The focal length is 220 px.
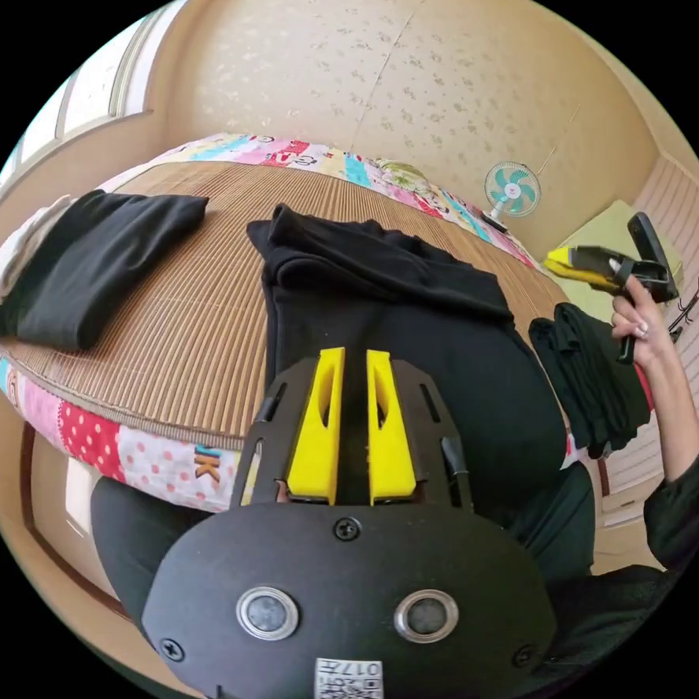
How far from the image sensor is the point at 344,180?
2.212ft

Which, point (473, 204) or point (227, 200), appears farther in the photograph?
point (473, 204)

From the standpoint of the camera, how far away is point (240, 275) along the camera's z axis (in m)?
0.258

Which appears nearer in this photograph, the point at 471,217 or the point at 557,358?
the point at 557,358

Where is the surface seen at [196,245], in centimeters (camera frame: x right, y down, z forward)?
(-23.6, -16.1, 27.2)

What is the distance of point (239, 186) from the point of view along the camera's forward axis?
1.443 feet

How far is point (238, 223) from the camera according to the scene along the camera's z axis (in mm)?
333

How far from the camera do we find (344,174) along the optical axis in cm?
73.2

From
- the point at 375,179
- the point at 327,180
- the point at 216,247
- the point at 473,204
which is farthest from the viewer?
the point at 473,204

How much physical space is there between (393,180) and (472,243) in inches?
22.82

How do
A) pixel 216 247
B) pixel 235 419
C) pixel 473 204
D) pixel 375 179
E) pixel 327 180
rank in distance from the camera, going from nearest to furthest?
1. pixel 235 419
2. pixel 216 247
3. pixel 327 180
4. pixel 375 179
5. pixel 473 204

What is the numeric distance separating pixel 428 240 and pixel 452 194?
1168 mm

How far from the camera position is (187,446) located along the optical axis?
0.470 ft

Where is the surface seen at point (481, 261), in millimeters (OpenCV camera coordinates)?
(421, -286, 603)

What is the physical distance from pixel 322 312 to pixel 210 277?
15.5 centimetres

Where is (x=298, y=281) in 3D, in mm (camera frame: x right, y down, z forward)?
(-60, -80, 251)

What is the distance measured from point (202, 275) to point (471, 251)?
0.742 meters

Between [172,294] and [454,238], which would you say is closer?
[172,294]

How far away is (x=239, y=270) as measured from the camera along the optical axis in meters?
0.263

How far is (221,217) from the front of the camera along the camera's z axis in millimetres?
332

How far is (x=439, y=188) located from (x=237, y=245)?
4.984 feet

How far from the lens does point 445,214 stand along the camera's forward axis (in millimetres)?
825

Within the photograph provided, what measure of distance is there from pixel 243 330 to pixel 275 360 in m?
0.055
